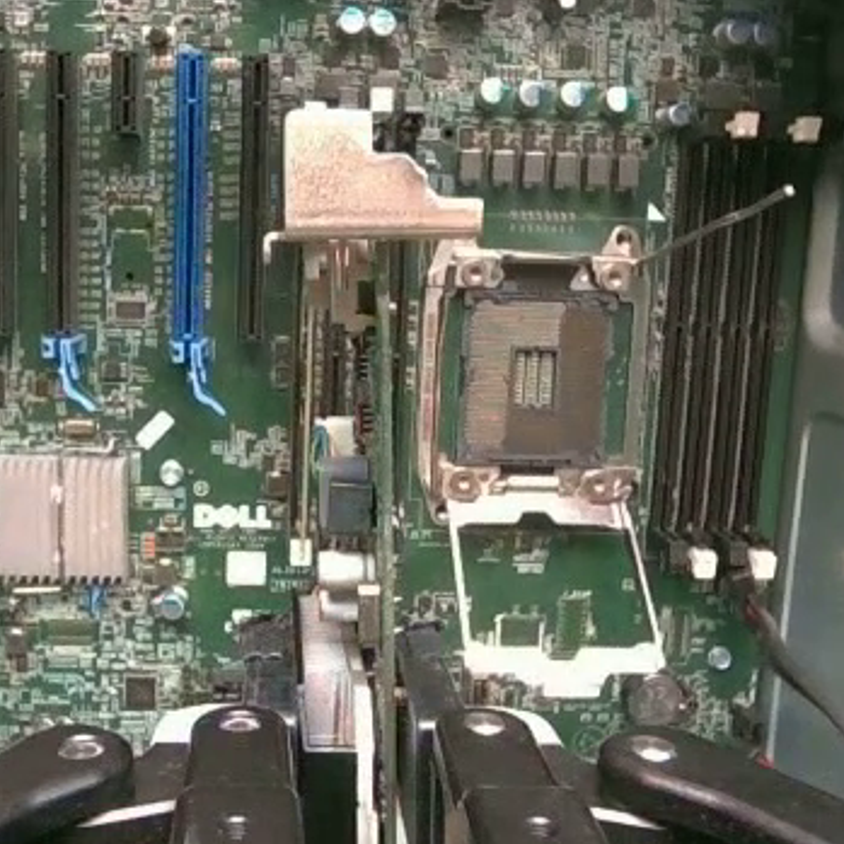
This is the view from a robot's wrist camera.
[INFO] the open processor socket real width (centimeters): 7.5
[INFO] the open processor socket depth (centimeters): 32.0
[INFO] the motherboard at [122, 581] → the open processor socket at [533, 373] length (centimeters): 15.5
